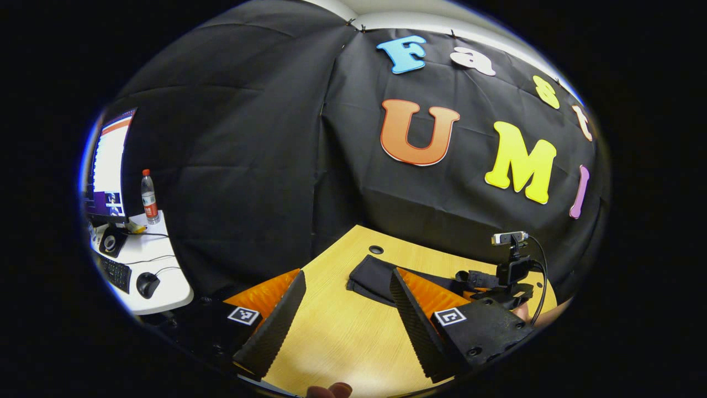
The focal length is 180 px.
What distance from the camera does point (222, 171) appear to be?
1.749 ft

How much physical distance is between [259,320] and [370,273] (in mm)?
399

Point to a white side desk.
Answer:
[165, 288]

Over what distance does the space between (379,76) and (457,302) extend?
86.5 centimetres

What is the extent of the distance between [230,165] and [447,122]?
0.834 m

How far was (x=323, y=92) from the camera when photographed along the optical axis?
2.076ft

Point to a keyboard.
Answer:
[114,271]

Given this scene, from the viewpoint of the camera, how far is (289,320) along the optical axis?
91 millimetres

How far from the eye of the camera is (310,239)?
835 mm

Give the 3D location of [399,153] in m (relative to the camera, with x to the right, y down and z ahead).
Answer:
(0.176, -0.209, 0.622)

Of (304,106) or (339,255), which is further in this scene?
(304,106)

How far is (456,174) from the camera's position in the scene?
545 millimetres

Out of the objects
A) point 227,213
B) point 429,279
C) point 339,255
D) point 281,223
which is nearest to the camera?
point 429,279

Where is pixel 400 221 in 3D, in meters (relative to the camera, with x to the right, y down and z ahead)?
(0.185, 0.082, 0.666)

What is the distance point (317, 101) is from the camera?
636mm

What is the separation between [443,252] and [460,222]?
0.149 metres

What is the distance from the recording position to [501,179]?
1.537ft

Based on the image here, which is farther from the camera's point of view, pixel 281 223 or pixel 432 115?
pixel 281 223

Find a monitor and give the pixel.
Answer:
(107,166)

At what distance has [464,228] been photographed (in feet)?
1.842

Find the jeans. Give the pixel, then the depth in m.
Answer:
(371, 276), 0.410 m

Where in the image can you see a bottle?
[148, 197]
